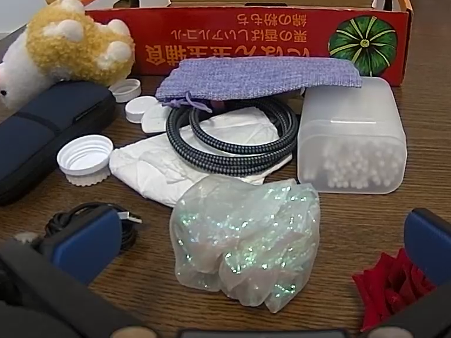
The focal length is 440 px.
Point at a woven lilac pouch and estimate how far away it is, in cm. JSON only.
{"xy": [199, 77], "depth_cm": 31.9}
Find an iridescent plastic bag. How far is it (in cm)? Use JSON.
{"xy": [245, 242], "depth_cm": 17.5}
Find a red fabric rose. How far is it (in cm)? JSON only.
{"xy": [391, 284], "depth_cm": 17.3}
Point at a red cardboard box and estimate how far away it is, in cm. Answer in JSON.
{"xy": [329, 22], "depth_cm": 35.5}
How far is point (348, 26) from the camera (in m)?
0.354
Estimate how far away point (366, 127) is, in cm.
24.9
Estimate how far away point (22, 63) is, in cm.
33.0
